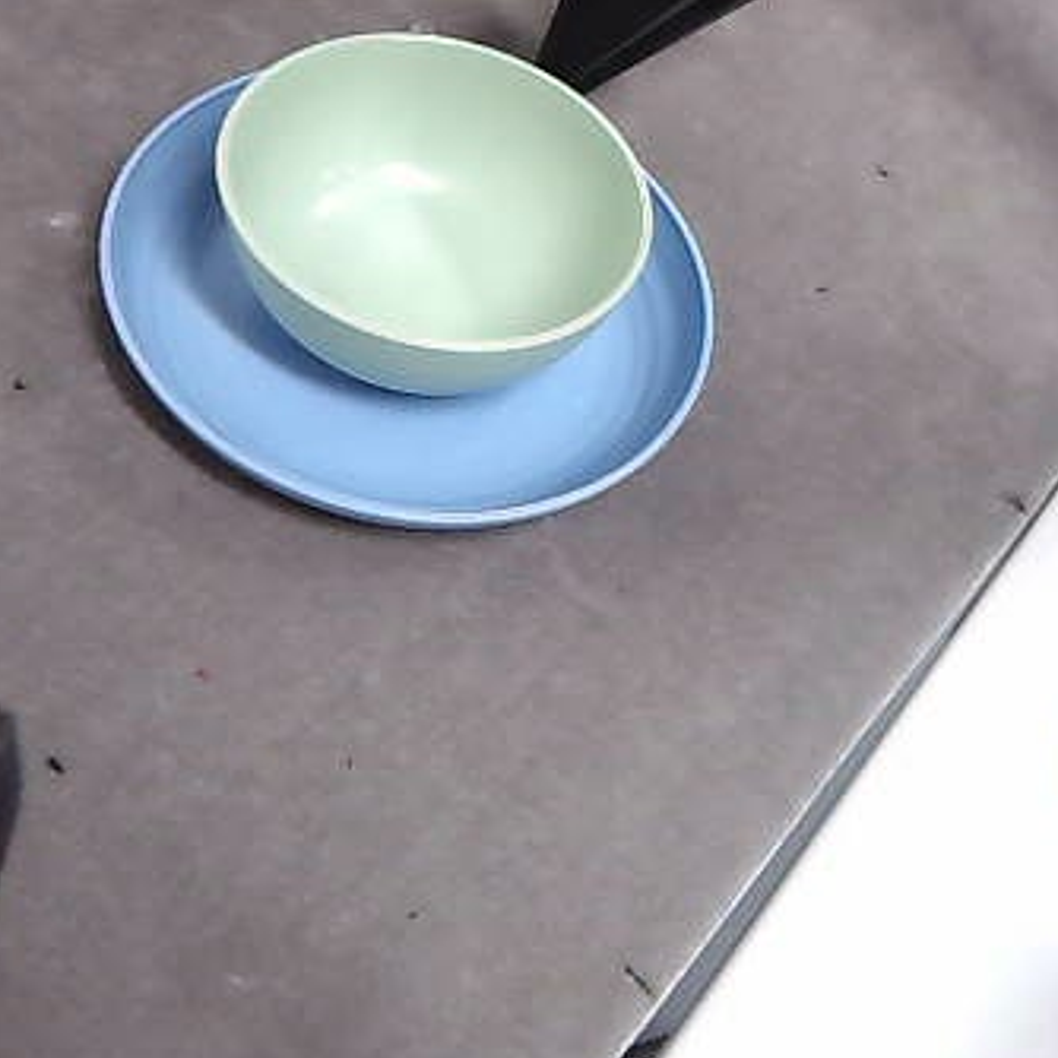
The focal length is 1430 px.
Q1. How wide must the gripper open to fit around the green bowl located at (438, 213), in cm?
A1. I'd say 13.1 centimeters.

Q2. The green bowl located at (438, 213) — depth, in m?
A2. Roughly 0.503 meters.

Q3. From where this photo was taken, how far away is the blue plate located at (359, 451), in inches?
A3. 17.2 inches from the camera.

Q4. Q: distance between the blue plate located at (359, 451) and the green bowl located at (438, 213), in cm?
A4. Around 10.5 centimeters, point to point.

